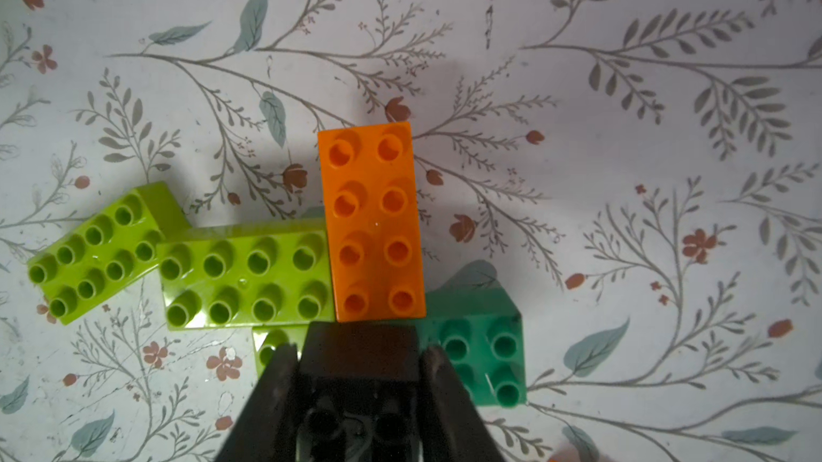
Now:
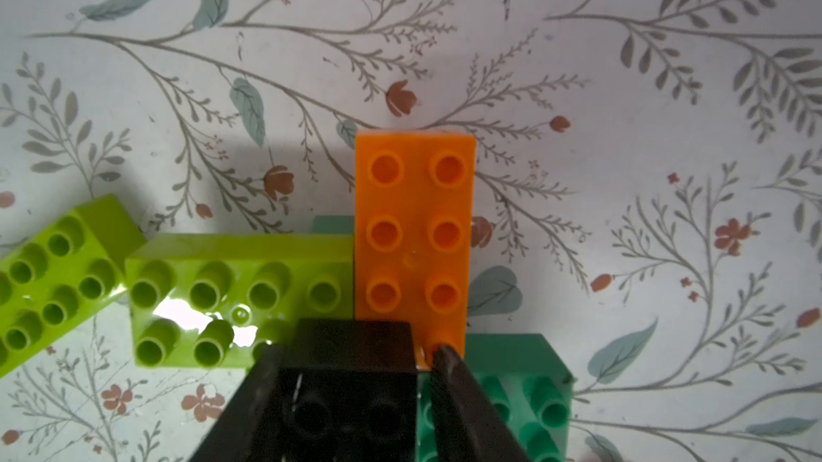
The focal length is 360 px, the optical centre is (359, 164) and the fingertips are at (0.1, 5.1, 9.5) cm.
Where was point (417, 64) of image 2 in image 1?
[412, 83]
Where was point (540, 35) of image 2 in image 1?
[517, 61]
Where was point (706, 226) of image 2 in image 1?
[673, 234]
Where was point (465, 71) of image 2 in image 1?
[452, 91]
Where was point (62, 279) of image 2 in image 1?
[123, 245]
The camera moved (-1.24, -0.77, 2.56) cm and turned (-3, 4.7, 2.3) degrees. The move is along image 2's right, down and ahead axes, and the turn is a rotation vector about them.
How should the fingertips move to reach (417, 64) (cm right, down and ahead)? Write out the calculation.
Match in image 1: (412, 83)
Lens distortion: small
Without the rotation = (412, 83) rotated by (3, -4.7, -2.3) degrees = (379, 62)
Disparity in x = 379 − 417 = -38 px
Pixels from centre = 379 − 359 = 20 px
Depth = (focal length × move right − pixels from centre × move ahead) / disparity = (360 × (-1.24) − 20 × 2.56) / (-38) = (-446.4 − 51.2) / (-38) = -497.6 / (-38) = 13.1 cm
Right of the camera ≈ 2.1 cm
Down from the camera ≈ -3.4 cm
From the fingertips = (right, down, depth) − fingertips = (2.1, -3.4, 13.1) − (0.1, 5.1, 9.5) = (2.0, -8.5, 3.6) cm
Would closing now pinch that exact spot? no
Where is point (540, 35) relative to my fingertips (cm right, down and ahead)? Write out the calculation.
Match in image 1: (517, 61)
Lens distortion: small
Without the rotation = (517, 61) rotated by (3, -4.7, -2.3) degrees = (481, 38)
Disparity in x = 481 − 540 = -59 px
Pixels from centre = 481 − 359 = 122 px
Depth = (focal length × move right − pixels from centre × move ahead) / disparity = (360 × (-1.24) − 122 × 2.56) / (-59) = (-446.4 − 312.32) / (-59) = -758.72 / (-59) = 12.9 cm
Right of the camera ≈ 6.5 cm
Down from the camera ≈ -4.3 cm
From the fingertips = (right, down, depth) − fingertips = (6.5, -4.3, 12.9) − (0.1, 5.1, 9.5) = (6.4, -9.4, 3.4) cm
Would closing now pinch that exact spot? no
